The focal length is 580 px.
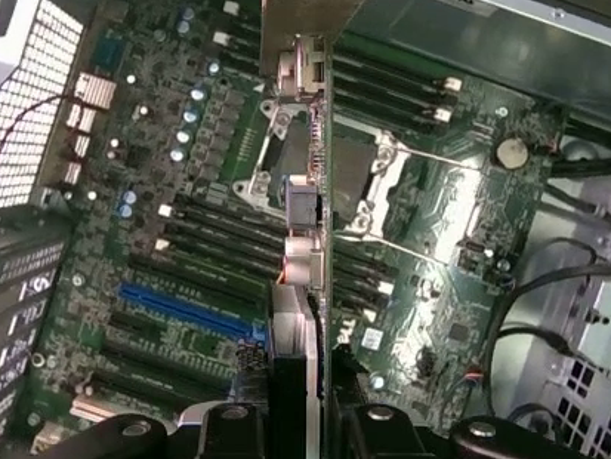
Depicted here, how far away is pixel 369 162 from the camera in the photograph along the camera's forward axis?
1.247 ft

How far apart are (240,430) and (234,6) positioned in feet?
1.00

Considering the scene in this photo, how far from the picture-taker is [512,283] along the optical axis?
0.38 meters

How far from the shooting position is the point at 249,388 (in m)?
0.13

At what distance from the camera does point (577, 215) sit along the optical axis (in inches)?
16.05

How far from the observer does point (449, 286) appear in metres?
0.39

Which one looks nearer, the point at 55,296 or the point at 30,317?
the point at 30,317

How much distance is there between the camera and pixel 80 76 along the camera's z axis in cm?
33.8

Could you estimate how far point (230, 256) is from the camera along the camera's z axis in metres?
0.38

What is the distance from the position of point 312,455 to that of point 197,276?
26.3 cm

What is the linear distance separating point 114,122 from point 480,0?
24.1 cm

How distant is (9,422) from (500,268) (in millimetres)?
343

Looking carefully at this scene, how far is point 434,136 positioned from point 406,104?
2.8 centimetres

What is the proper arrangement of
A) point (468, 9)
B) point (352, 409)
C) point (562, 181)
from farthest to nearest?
1. point (562, 181)
2. point (468, 9)
3. point (352, 409)

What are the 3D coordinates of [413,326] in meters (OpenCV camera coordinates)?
(0.071, 0.064, 0.396)

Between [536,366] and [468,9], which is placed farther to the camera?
[536,366]

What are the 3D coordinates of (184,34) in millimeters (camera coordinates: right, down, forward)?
(-79, -127, 368)

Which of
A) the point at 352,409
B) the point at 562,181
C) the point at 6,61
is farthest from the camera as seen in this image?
the point at 562,181

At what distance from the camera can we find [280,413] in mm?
131

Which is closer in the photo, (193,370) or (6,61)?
(6,61)

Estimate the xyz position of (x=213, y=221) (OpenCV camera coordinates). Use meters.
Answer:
(-0.060, -0.005, 0.378)

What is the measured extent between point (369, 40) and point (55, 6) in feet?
0.63

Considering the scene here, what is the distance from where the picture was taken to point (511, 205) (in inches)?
15.34
